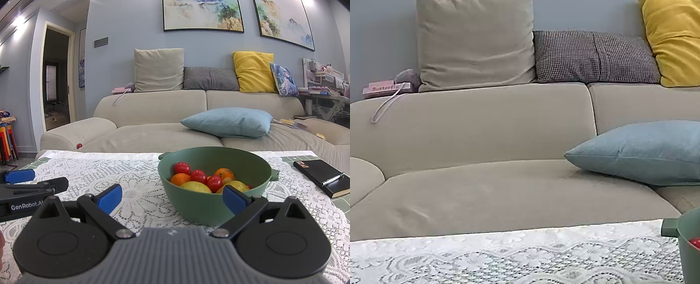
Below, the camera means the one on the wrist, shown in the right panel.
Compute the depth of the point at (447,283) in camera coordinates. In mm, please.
399 millimetres
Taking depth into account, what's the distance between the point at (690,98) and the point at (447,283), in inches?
50.4 inches
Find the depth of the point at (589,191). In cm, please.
76.6 centimetres
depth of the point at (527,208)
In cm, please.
68.4 centimetres
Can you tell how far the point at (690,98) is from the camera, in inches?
54.6 inches
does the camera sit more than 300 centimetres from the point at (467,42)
no
